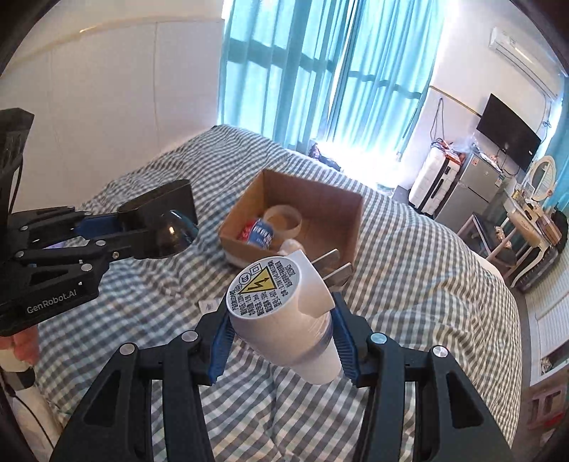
Prompt: what's the real distance pixel (281, 280) to pixel (211, 254)
Response: About 350mm.

Prompt: Pixel (211, 254) or pixel (343, 69): which one is farther away from the camera?
Response: It would be pixel (343, 69).

Prompt: What is the direct line distance between pixel (369, 372) and pixel (175, 313)?
Response: Roughly 329mm.

